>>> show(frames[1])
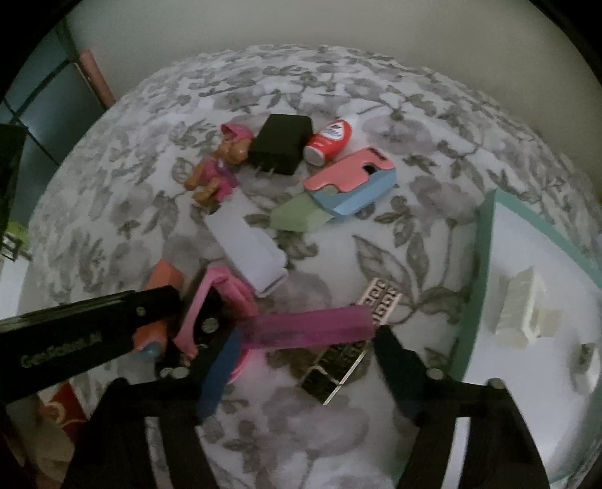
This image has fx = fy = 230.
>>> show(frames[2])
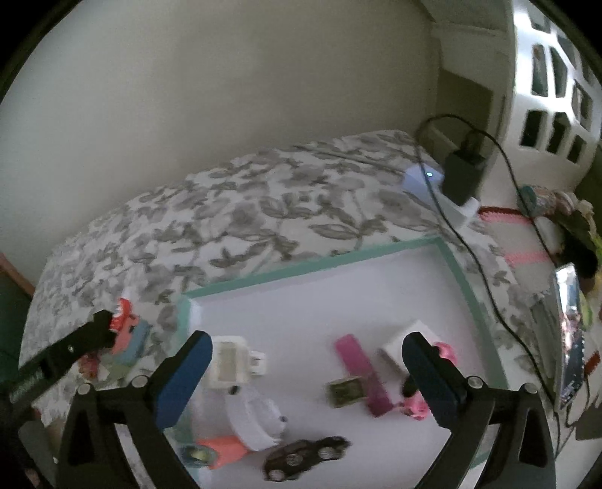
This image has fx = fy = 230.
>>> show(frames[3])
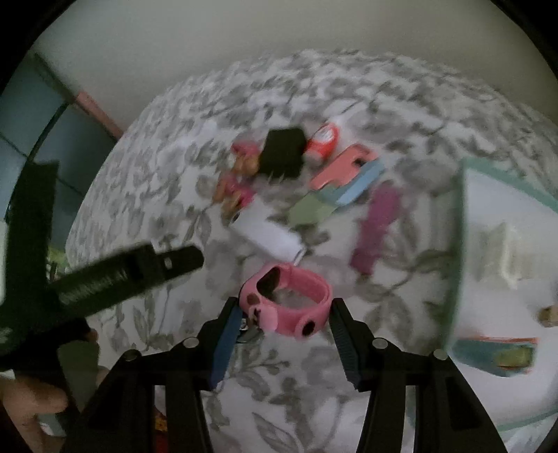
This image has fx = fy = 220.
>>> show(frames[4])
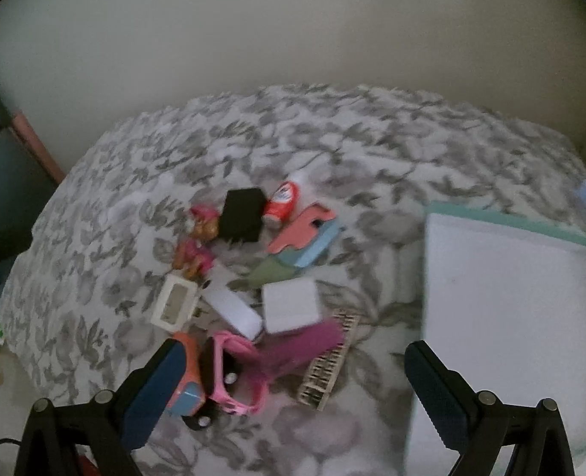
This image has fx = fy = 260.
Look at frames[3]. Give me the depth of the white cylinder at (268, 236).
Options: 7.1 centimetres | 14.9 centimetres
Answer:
14.9 centimetres
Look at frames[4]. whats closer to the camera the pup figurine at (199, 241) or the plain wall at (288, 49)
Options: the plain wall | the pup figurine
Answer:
the pup figurine
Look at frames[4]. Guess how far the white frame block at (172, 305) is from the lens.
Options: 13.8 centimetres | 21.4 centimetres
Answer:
21.4 centimetres
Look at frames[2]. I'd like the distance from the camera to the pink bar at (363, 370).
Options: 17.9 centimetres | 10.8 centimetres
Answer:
17.9 centimetres
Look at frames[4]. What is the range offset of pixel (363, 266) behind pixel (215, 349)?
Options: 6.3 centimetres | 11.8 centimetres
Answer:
6.3 centimetres
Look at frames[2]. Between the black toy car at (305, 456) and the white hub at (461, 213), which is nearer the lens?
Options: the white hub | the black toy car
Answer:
the black toy car
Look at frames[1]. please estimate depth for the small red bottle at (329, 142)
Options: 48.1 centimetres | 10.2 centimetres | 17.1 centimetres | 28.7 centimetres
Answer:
17.1 centimetres
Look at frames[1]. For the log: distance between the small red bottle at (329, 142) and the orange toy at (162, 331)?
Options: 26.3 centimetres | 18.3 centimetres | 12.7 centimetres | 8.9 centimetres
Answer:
18.3 centimetres
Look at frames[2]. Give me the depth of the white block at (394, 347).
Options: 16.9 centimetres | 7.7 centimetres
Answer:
16.9 centimetres
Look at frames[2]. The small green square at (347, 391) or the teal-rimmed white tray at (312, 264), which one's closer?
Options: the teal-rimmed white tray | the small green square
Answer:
the small green square
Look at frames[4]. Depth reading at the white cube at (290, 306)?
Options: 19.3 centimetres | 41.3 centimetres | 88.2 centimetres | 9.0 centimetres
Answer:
19.3 centimetres
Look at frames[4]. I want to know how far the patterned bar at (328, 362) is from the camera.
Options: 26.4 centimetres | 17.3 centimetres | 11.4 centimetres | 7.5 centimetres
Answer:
17.3 centimetres
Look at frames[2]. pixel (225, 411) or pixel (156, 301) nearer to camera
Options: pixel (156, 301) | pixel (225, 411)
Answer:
pixel (225, 411)
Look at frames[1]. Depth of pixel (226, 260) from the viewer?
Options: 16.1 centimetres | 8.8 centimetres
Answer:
16.1 centimetres
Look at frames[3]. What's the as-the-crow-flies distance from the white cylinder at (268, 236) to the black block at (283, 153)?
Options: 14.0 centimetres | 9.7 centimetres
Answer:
9.7 centimetres
